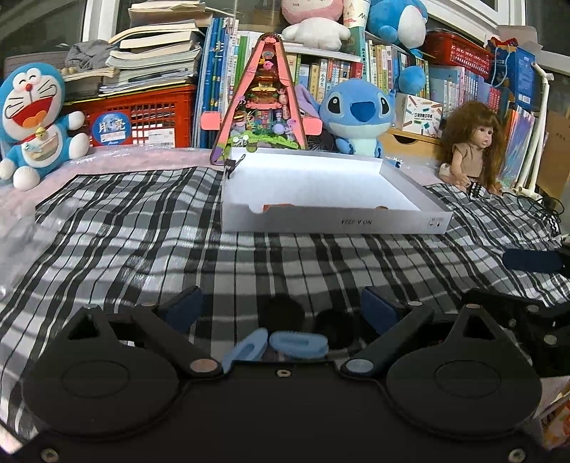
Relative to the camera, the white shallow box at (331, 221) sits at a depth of 28.0 cm.
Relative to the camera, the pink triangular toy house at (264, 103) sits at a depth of 42.8 cm.
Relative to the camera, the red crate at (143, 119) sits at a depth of 46.8 cm.
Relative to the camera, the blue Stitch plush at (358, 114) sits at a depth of 43.5 cm.
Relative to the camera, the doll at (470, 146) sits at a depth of 50.2 cm.
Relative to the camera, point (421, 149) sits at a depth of 58.7 cm.
